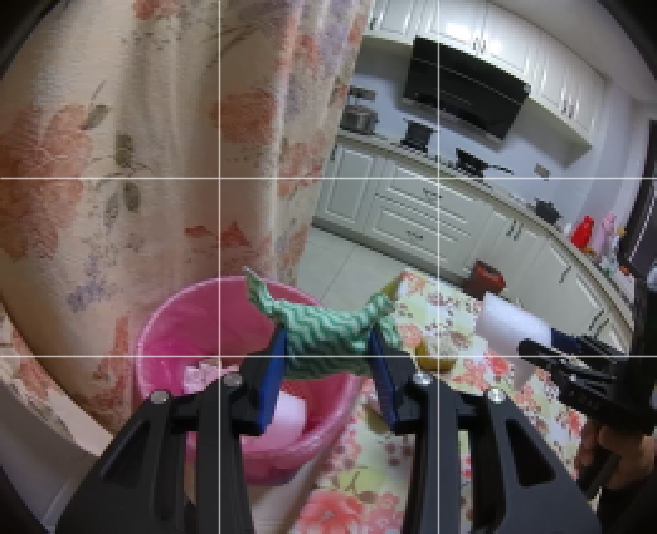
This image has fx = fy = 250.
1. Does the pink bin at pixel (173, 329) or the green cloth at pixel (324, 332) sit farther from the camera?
The pink bin
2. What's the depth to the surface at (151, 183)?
0.6 feet
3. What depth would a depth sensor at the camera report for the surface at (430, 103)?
5.2 feet
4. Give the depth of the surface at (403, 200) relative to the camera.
5.4 feet
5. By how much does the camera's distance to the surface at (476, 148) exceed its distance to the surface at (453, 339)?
4.1 feet
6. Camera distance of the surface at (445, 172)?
4.7 feet
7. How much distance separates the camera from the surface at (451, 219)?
5.2 feet
